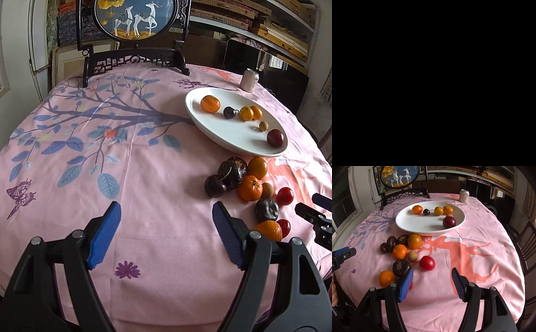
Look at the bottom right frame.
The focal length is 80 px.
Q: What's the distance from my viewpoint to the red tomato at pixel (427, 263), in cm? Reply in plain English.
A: The camera is separated from the red tomato at pixel (427, 263) by 15.0 cm.
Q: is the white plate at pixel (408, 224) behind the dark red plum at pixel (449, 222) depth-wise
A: yes
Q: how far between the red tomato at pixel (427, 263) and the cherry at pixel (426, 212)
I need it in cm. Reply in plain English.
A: The red tomato at pixel (427, 263) and the cherry at pixel (426, 212) sit about 21.5 cm from each other.
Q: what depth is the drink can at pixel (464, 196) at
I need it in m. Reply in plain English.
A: Seen from the camera, the drink can at pixel (464, 196) lies at a depth of 0.389 m.
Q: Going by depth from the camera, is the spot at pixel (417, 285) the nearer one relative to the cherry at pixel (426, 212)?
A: yes
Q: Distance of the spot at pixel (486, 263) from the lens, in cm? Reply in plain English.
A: The spot at pixel (486, 263) is at a depth of 16.0 cm.
